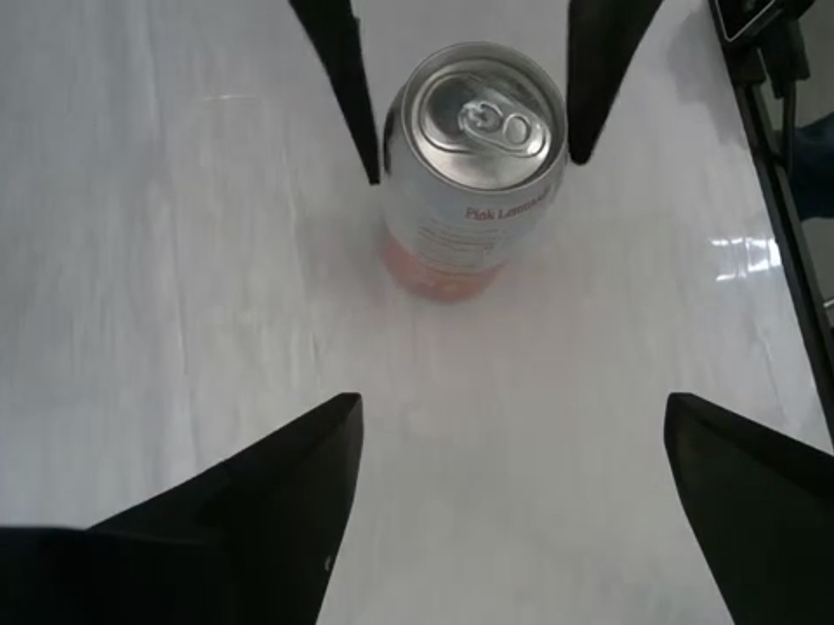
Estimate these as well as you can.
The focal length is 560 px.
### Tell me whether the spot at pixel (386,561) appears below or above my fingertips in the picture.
In the picture, the spot at pixel (386,561) is below the fingertips.

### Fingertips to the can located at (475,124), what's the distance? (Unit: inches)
I'd put it at 4.3 inches.

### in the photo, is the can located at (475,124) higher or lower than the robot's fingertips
The can located at (475,124) is higher in the photo.

